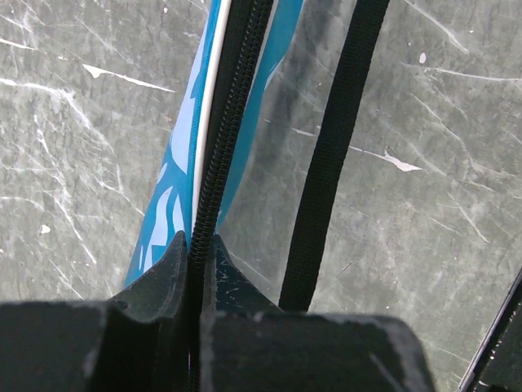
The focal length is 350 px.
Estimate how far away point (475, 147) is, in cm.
28.4
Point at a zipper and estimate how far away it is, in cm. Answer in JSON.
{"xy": [232, 79], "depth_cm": 10.8}
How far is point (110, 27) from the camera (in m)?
0.339
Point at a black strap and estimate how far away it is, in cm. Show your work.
Position in the image: (332, 163)
Edges: (314, 149), (344, 157)
Apparent size = √((344 - 314)² + (157 - 149)²) = 31 px
True size ≈ 2.7 cm
Distance = focal length × true size / apparent size = 350 × 2.7 / 31 = 30.5 cm
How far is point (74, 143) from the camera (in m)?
0.364
